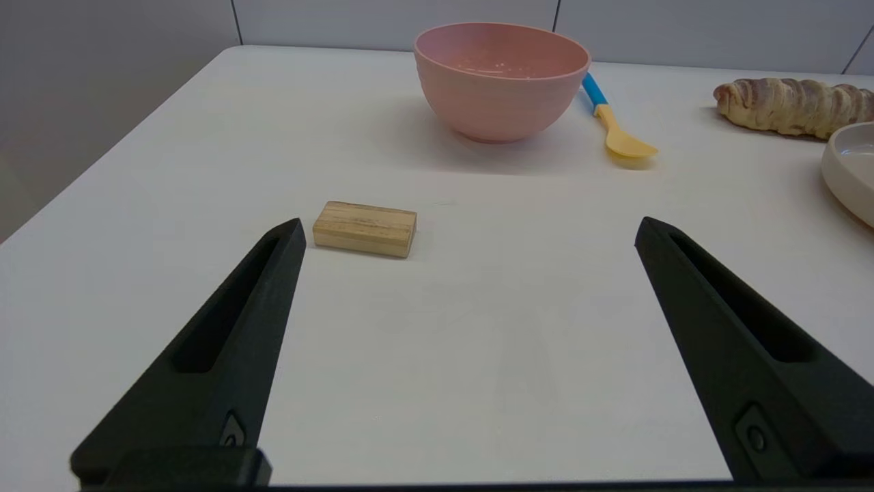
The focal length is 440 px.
the small wooden block at pixel [364, 228] width ... 3.1 centimetres
the small wooden block at pixel [364, 228] distance from viewpoint ... 27.3 centimetres
true length of the small wooden block at pixel [364, 228] ... 6.3 centimetres
